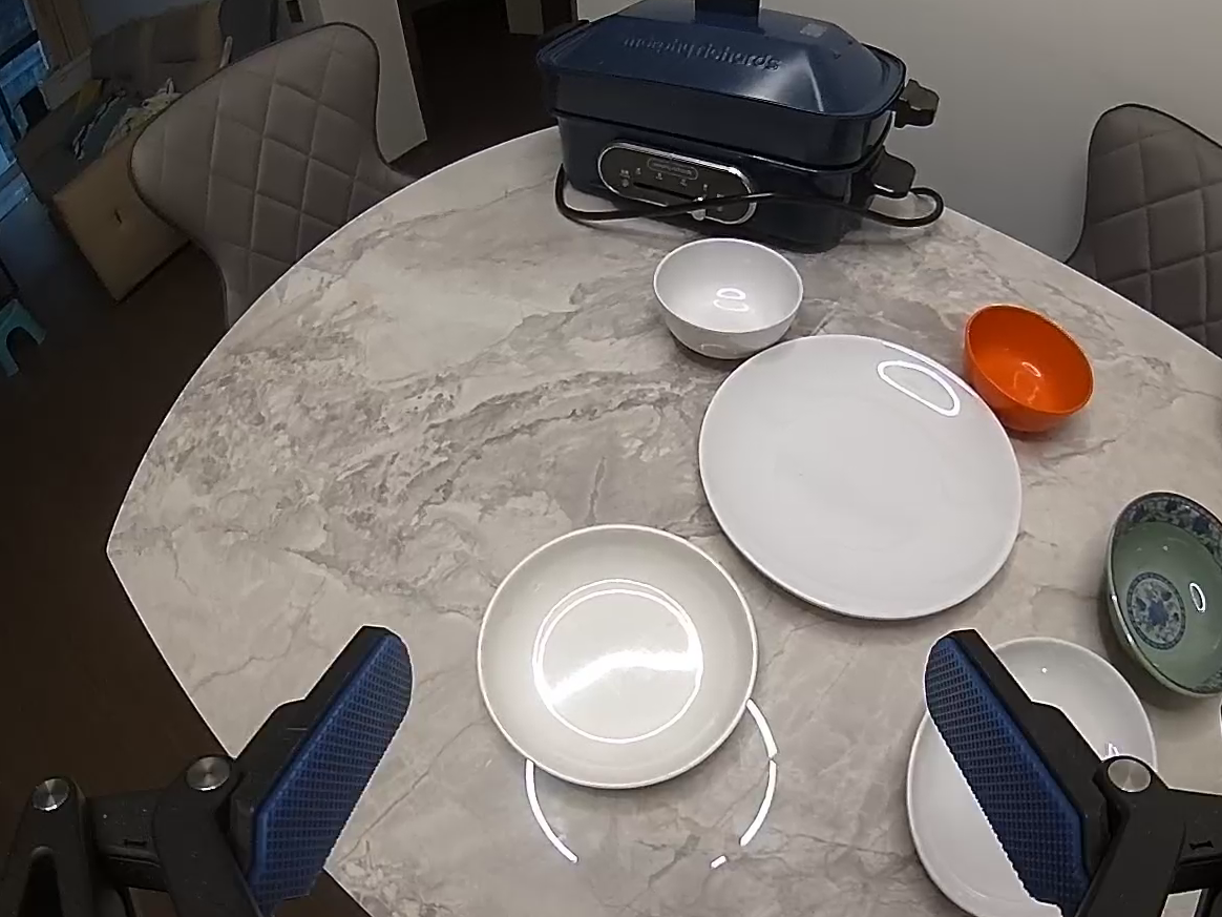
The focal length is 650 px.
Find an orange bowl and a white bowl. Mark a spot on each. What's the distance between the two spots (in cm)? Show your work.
Orange bowl: at (1033, 375), depth ≈ 46.6 cm
White bowl: at (730, 299), depth ≈ 51.4 cm
Difference across the image ≈ 25.5 cm
Depth difference = 51.4 − 46.6 = 4.8 cm
Straight-line distance = √(difference across the image² + depth difference²) = √(25.5² + 4.8²) = 25.9 cm
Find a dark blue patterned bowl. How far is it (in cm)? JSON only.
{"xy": [1179, 579], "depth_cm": 35.5}
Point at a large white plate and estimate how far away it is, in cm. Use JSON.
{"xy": [864, 479], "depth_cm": 42.3}
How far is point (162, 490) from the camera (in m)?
0.421
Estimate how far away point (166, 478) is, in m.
0.428
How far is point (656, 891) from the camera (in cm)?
28.0
